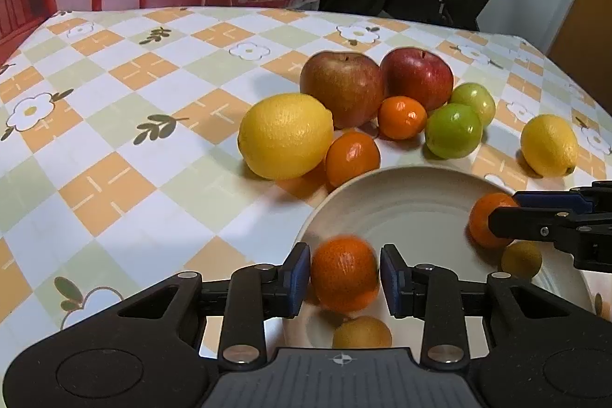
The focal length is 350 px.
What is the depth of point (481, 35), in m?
0.569
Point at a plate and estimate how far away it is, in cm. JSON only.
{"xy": [418, 208], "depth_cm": 23.2}
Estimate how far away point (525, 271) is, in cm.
19.3
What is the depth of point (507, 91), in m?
0.415
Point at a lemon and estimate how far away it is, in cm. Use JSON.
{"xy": [284, 139], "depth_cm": 20.2}
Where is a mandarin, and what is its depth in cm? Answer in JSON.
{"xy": [343, 265], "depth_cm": 14.4}
